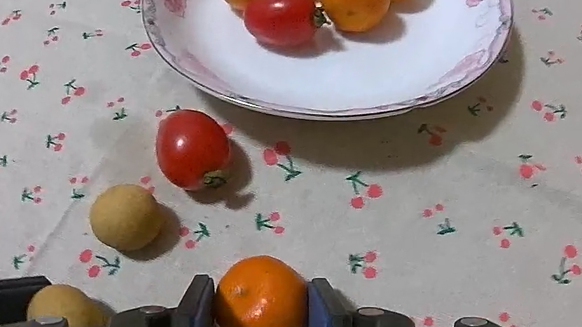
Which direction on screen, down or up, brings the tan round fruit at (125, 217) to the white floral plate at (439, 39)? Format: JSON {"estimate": "up"}
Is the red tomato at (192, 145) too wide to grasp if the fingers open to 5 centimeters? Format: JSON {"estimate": false}
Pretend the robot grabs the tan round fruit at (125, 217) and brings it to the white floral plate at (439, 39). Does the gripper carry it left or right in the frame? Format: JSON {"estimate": "right"}
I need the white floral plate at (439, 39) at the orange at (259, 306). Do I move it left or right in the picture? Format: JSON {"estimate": "left"}
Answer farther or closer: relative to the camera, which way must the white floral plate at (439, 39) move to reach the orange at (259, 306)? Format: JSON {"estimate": "closer"}
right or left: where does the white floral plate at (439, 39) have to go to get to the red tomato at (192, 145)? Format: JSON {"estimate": "left"}
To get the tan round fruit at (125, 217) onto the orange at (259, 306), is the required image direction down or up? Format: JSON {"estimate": "down"}
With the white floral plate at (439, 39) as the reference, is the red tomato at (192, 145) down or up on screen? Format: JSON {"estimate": "down"}
